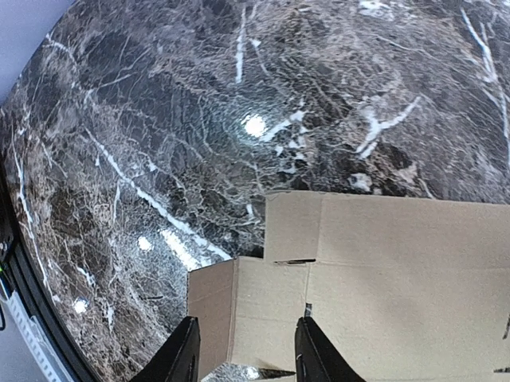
- Is the cardboard at pixel 402,278 positioned to the left or right of the gripper in this frame?
- Right.
- What's the distance from my viewpoint to the cardboard at pixel 402,278? Roughly is fine.
- ~16 centimeters.
